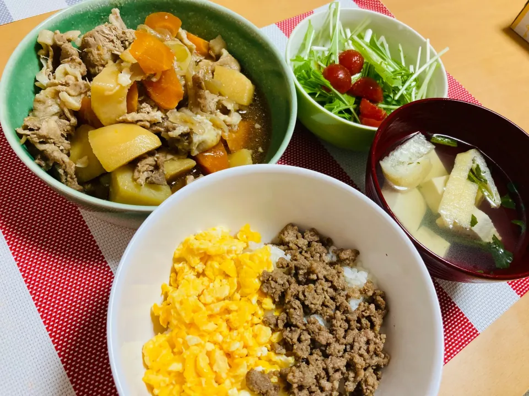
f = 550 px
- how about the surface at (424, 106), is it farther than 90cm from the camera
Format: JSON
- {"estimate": false}
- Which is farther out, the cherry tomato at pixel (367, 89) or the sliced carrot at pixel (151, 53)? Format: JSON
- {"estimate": "cherry tomato"}
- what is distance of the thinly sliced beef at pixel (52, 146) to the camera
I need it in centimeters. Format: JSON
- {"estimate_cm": 35.0}
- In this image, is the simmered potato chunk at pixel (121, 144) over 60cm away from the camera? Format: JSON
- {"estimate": false}
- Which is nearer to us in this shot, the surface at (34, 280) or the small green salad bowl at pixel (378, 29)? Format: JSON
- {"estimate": "surface at (34, 280)"}
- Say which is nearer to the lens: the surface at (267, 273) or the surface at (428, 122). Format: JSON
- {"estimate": "surface at (267, 273)"}
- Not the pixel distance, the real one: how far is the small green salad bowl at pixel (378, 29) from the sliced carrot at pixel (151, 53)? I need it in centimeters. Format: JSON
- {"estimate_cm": 21.3}
